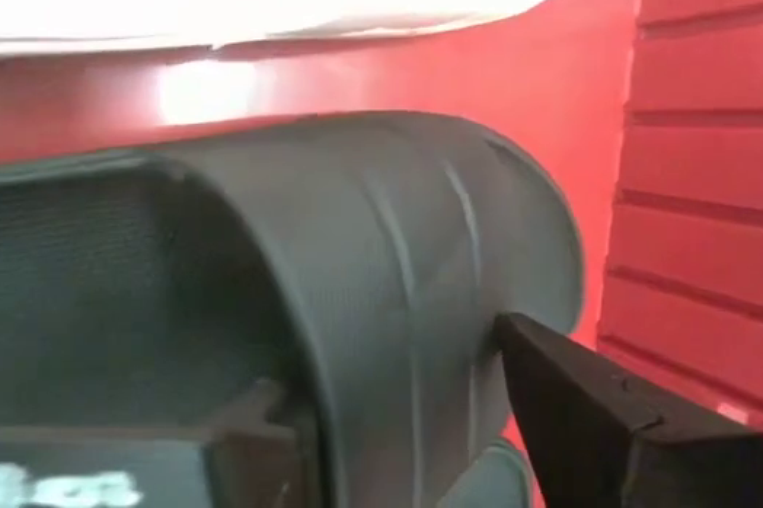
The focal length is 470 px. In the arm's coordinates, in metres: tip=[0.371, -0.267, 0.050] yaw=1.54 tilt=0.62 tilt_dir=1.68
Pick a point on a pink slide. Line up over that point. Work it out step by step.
Pink slide: pixel (358, 86)
Spot straight below the gripper: (433, 329)
Gap right in the picture ~ 0.006 m (measured in the arm's xy plane; from this camera angle, the point appears left of the landing spot)
Gap up in the picture ~ 0.054 m
Picture right, in the arm's axes = (cos(yaw), sin(yaw)) = (cos(1.54), sin(1.54)) = (0.031, 1.000)
Picture up, in the arm's axes = (-sin(yaw), cos(yaw)) = (-1.000, 0.031)
Move = gap right * picture right + gap up * picture up = 0.006 * (0.031, 1.000) + 0.054 * (-1.000, 0.031) = (-0.054, 0.008) m
Goal = tip + move = (0.371, -0.267) + (-0.054, 0.008) = (0.317, -0.259) m
Distance to move = sqrt((-0.054)**2 + 0.008**2) = 0.055 m
Lined up to begin with (within 0.02 m)? 0.055 >= 0.02, so no
